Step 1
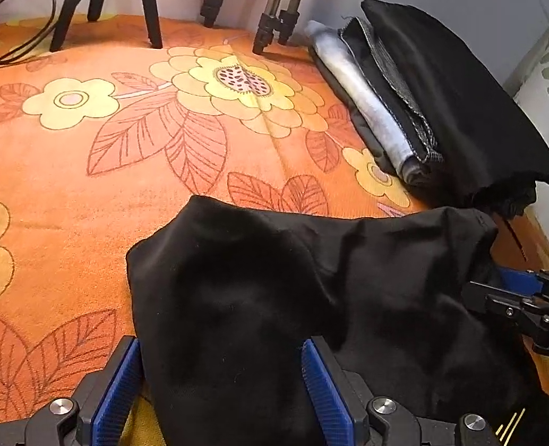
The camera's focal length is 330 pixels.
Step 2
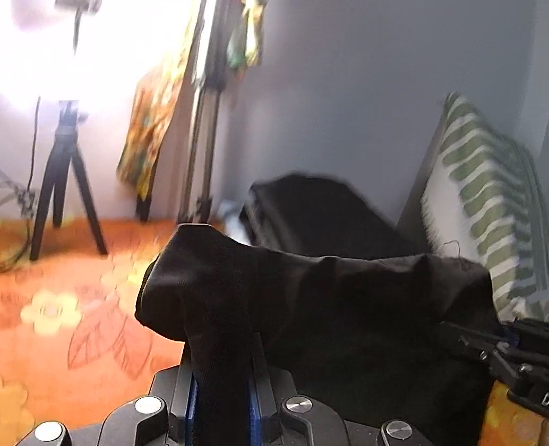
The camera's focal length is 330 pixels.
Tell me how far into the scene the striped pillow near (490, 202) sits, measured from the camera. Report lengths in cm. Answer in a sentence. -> Along the camera's viewing axis, the striped pillow near (490, 202) is 63.3cm out.
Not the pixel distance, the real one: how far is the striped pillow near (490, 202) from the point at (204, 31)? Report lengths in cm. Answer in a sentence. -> The actual distance between the striped pillow near (490, 202) and the point at (204, 31) is close to 66.7cm.
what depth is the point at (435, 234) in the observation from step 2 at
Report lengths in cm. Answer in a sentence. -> By my estimate, the point at (435, 234) in the observation from step 2 is 73.7cm from the camera.
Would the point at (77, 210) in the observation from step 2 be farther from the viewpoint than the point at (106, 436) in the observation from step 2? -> Yes
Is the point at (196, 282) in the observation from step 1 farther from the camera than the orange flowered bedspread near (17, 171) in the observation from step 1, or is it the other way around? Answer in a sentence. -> Ranking the point at (196, 282) in the observation from step 1 and the orange flowered bedspread near (17, 171) in the observation from step 1 by depth, the farther comes out as the orange flowered bedspread near (17, 171) in the observation from step 1.
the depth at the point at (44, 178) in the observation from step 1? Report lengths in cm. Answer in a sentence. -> The distance between the lens and the point at (44, 178) in the observation from step 1 is 14.6cm.
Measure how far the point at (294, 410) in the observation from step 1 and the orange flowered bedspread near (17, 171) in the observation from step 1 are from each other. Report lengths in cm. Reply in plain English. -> Straight-line distance, the point at (294, 410) in the observation from step 1 to the orange flowered bedspread near (17, 171) in the observation from step 1: 18.7cm.
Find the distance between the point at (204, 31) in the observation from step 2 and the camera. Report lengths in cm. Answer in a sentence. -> Relative to the camera, the point at (204, 31) in the observation from step 2 sits at a depth of 39.5cm.
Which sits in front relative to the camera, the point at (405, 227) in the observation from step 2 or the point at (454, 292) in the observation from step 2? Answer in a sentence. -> For the point at (405, 227) in the observation from step 2 versus the point at (454, 292) in the observation from step 2, closer to the camera is the point at (454, 292) in the observation from step 2.
